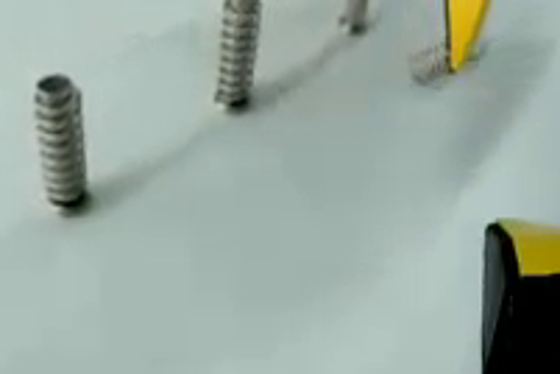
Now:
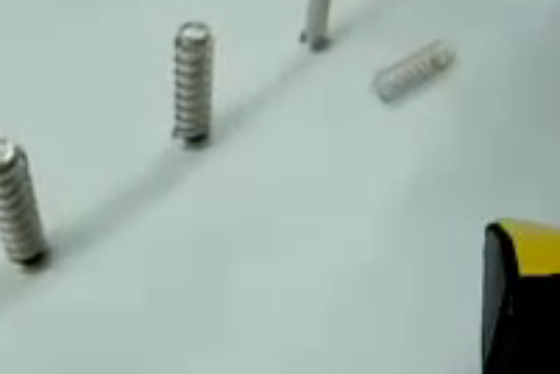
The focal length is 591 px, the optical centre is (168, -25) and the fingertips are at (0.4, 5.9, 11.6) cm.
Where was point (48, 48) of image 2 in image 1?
[93, 15]
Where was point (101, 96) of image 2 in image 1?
[145, 60]
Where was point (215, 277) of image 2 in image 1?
[250, 233]
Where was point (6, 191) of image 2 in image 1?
[58, 126]
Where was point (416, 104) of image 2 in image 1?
[450, 89]
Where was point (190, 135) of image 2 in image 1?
[232, 99]
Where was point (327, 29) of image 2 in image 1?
[366, 14]
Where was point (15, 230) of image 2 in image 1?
[60, 169]
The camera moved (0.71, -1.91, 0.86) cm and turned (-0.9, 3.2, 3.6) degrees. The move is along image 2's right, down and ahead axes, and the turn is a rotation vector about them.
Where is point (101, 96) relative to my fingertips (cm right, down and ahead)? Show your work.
Match in image 1: (145, 60)
Lens distortion: small
Without the rotation = (145, 60) rotated by (0.9, -3.2, -3.6) degrees = (117, 53)
Shift in y = 53 - 96 = -43 px
Pixels from centre = 53 - (-25) = 78 px
Depth = (focal length * move down - pixels from centre * move ahead) / shift = (591 * (-1.91) - 78 * 0.86) / (-43) = (-1128.81 - 67.08) / (-43) = -1195.89 / (-43) = 27.8 cm
Right of the camera = (x - centre x) * depth / focal length = (101 - 168) * 27.8 / 591 = -3.2 cm
Down from the camera = (y - centre y) * depth / focal length = (96 - (-25)) * 27.8 / 591 = 5.7 cm
Offset = (right, down, depth) - fingertips = (-3.2, 5.7, 27.8) - (0.4, 5.9, 11.6) = (-3.6, -0.2, 16.2) cm
Between the fingers? no
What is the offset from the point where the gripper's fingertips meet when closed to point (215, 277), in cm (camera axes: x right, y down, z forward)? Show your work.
Match in image 1: (250, 233)
Lens distortion: too large to triangulate
Depth ≈ 18.9 cm
Right of the camera ≈ 1.7 cm
Down from the camera ≈ 10.7 cm
Offset = (right, down, depth) - fingertips = (1.7, 10.7, 18.9) - (0.4, 5.9, 11.6) = (1.3, 4.8, 7.3) cm
Between the fingers? no
